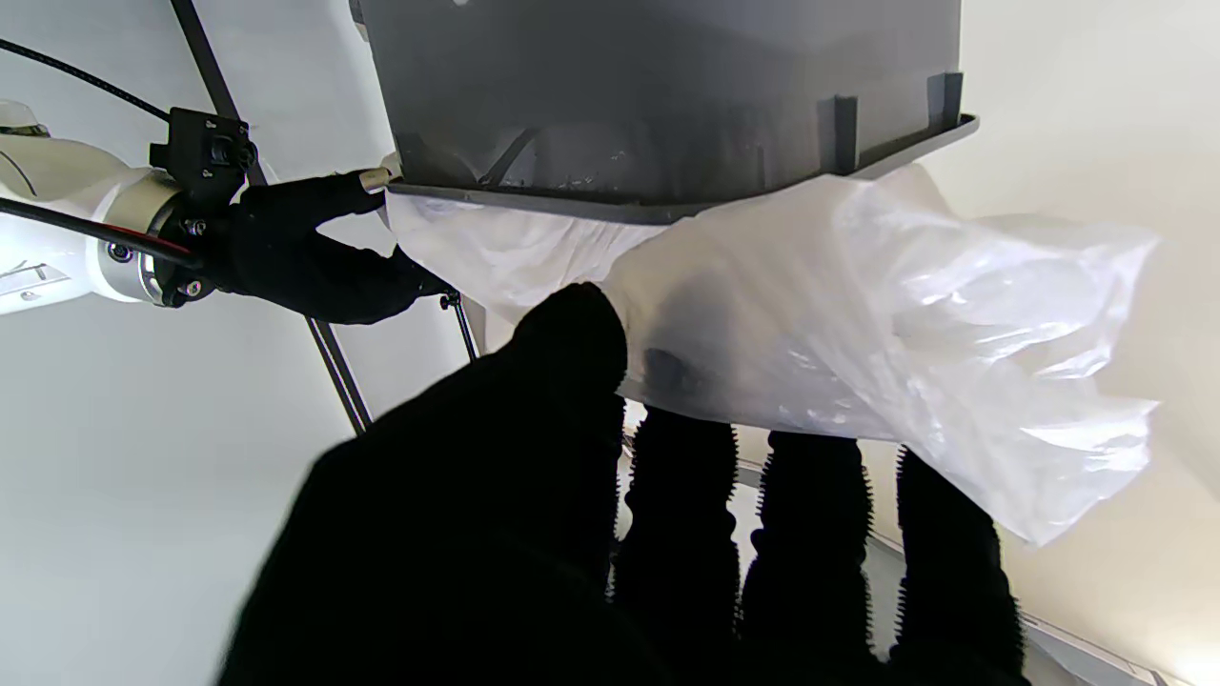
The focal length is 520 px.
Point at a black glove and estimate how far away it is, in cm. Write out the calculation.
Pixel: (277, 263)
Edge pixels: (313, 178), (334, 322)
Size in the image = √((334 − 313)² + (322 − 178)²) = 146 px
True size ≈ 7.9 cm
Distance = focal length × true size ÷ size in the image = 520 × 7.9 ÷ 146 = 28.1 cm
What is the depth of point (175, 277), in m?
0.290
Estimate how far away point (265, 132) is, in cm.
107.7
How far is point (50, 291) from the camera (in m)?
0.288
